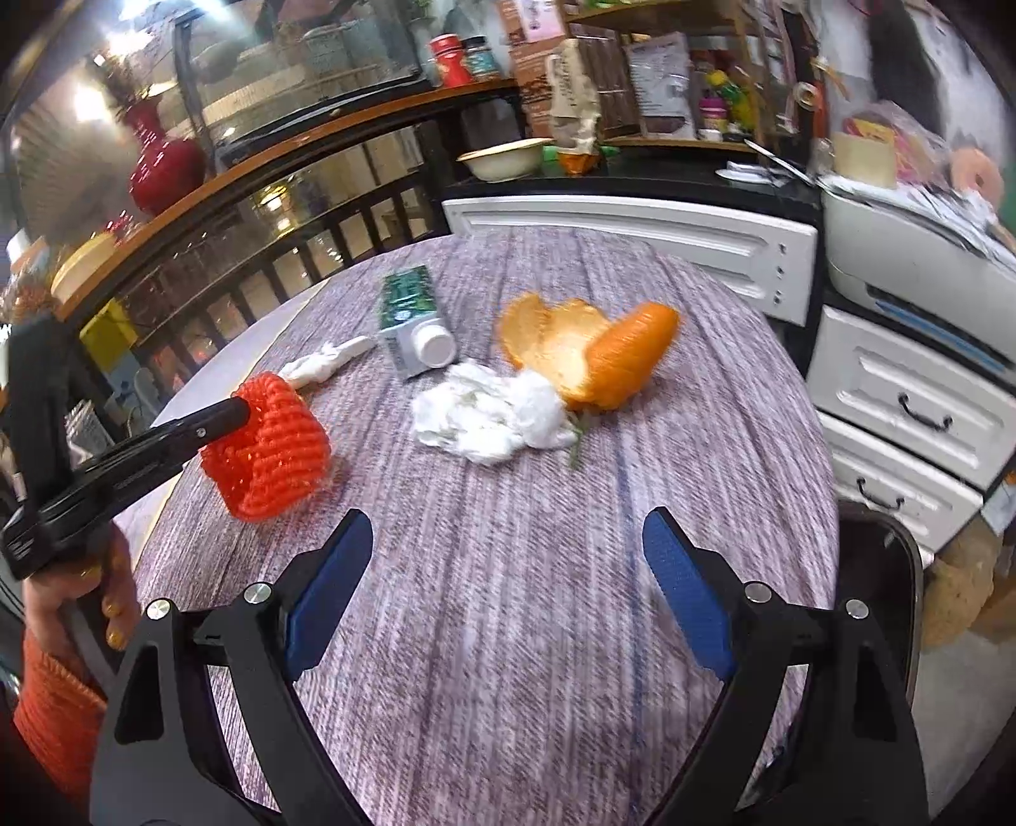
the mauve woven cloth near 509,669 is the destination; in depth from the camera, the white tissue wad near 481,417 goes closer
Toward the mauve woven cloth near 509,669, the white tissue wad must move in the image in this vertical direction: down.
